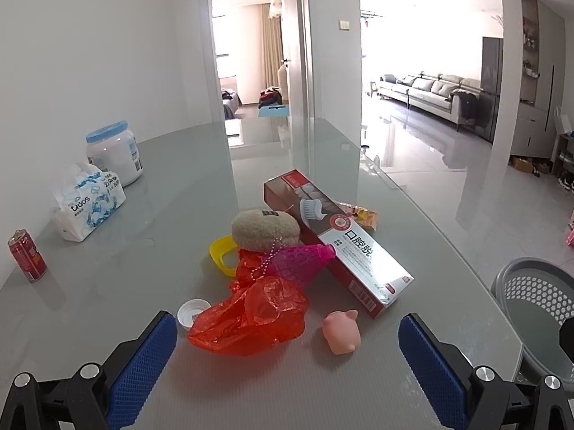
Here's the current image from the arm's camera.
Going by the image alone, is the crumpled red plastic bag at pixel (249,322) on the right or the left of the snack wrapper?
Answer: Left.
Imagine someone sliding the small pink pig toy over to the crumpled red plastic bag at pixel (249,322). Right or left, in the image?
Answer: Left.
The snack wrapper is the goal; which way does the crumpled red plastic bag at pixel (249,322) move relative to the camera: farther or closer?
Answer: Farther.
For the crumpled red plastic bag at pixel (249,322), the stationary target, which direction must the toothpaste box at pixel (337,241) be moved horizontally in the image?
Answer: Left.
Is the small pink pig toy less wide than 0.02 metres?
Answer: No.
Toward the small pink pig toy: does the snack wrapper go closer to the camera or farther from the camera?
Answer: Closer.
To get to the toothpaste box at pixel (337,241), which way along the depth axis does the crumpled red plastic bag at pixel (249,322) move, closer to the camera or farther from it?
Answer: Farther.
